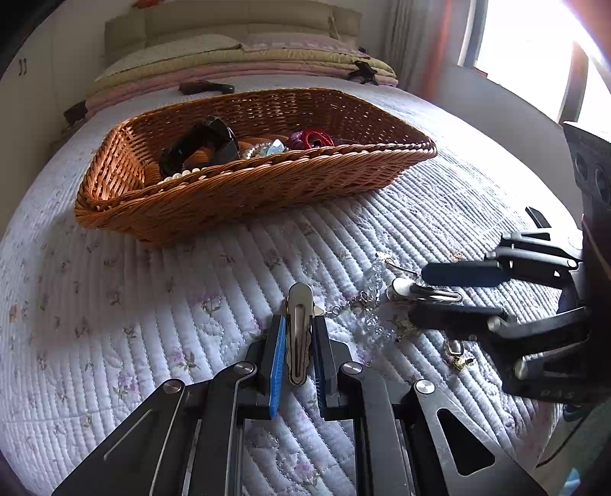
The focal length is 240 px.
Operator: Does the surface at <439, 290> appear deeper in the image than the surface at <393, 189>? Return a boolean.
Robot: false
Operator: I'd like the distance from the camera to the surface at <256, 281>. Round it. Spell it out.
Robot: fourteen centimetres
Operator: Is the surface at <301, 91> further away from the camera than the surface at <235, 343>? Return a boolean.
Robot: true
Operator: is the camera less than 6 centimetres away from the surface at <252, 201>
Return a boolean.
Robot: false
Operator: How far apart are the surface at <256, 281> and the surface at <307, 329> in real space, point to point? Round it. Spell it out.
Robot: four centimetres
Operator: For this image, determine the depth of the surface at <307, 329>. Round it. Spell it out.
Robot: twelve centimetres
